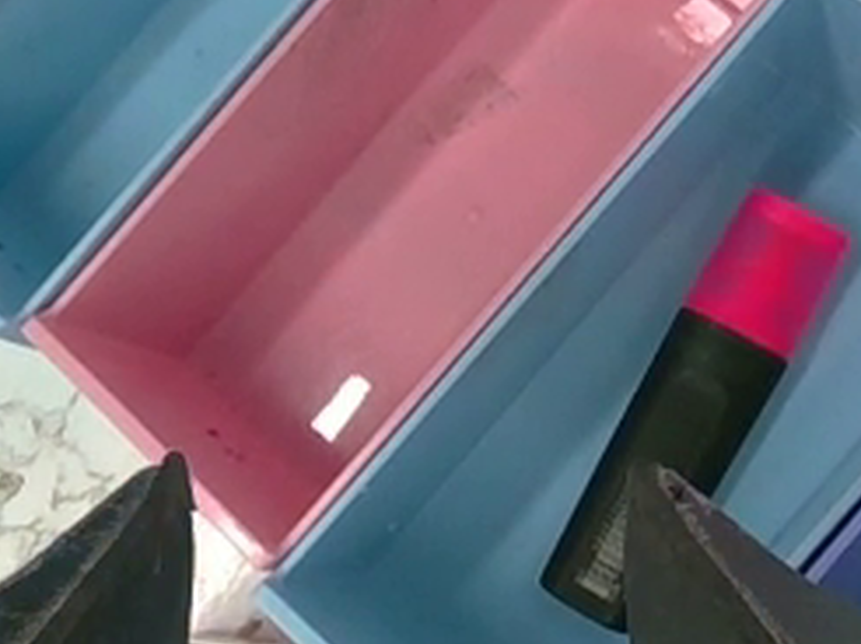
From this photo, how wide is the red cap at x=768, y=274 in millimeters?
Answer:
27 mm, roughly.
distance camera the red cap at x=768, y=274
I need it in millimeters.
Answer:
Around 309 mm.
